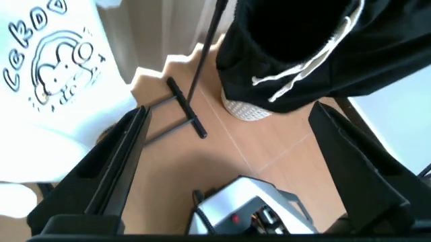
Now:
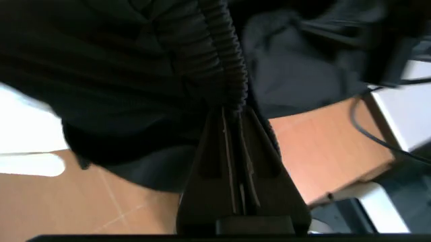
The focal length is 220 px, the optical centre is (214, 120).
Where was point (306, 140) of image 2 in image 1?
[302, 163]
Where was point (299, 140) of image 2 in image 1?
[296, 165]
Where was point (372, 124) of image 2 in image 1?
hidden
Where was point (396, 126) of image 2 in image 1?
[383, 142]
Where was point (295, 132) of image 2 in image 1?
[291, 157]
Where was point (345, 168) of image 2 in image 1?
hidden
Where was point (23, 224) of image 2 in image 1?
out of view
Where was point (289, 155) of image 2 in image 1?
[289, 181]
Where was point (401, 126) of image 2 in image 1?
[388, 142]
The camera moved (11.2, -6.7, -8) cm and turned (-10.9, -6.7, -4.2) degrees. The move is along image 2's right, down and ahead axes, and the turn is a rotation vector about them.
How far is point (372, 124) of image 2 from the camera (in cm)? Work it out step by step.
In image 1: hidden, so can't triangulate
Depth ≈ 146.5 cm
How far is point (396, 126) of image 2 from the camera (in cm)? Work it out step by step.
In image 1: (383, 142)
Lens distortion: small
Corrected for the turn = (383, 142) rotated by (10.9, 6.7, 4.2) degrees = (426, 115)
Shift in x = 426 - 396 = 30 px
Pixels from centre = 426 - 214 = 212 px
Depth = (focal length × move right - pixels from centre × move ahead) / shift = (220 × 11.2 - 212 × (-8)) / 30 = (2464 - (-1696)) / 30 = 4160 / 30 = 138.7 cm
